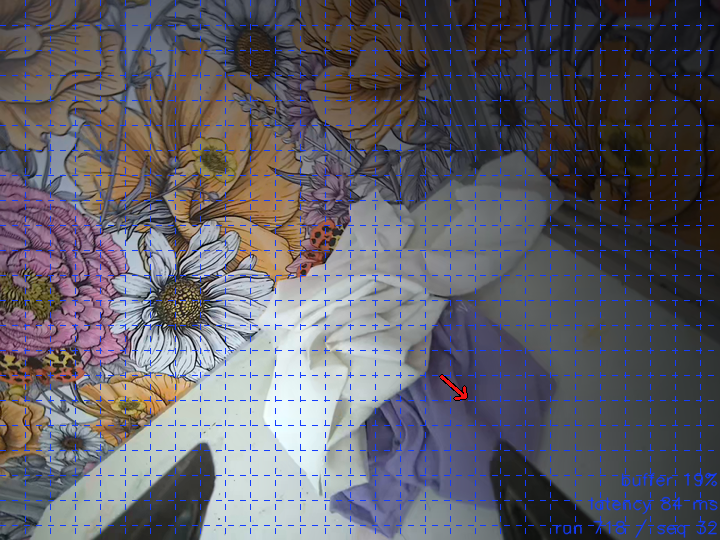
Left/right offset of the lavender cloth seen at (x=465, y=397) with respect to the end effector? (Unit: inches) Right: 3.5 inches.
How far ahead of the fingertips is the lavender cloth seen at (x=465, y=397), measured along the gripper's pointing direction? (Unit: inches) 4.3 inches.
